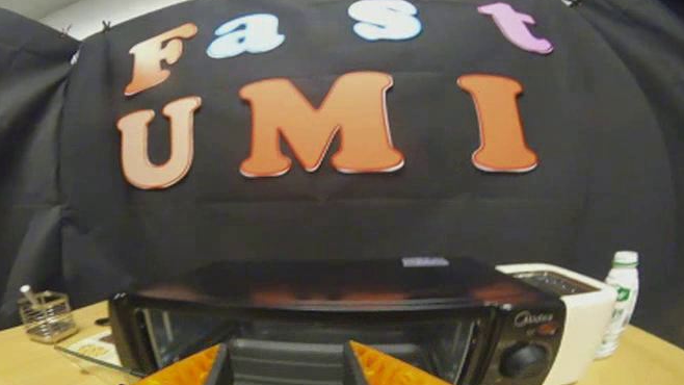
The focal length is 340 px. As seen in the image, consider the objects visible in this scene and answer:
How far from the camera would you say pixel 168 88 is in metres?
0.828

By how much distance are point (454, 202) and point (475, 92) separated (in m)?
0.318

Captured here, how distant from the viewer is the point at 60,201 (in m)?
0.840

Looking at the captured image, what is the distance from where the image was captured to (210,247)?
785 millimetres

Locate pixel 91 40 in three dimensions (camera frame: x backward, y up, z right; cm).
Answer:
(-85.8, 70.3, -88.3)

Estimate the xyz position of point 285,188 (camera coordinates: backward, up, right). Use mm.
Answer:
(-776, 11, -131)

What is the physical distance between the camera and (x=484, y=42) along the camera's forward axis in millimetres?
753

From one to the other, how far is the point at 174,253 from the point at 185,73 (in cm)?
58.5

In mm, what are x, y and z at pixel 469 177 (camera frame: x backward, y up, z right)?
(-736, 45, 296)

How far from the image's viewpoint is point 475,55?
0.753m

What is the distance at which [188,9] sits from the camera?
33.16 inches

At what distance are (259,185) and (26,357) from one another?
2.239 feet

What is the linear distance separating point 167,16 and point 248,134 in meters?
0.616

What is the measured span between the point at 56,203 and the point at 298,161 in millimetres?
855

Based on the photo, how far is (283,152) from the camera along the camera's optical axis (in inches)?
30.89

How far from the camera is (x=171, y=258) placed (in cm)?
79.5

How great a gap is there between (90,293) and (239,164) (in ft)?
2.343

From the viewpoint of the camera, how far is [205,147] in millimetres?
802
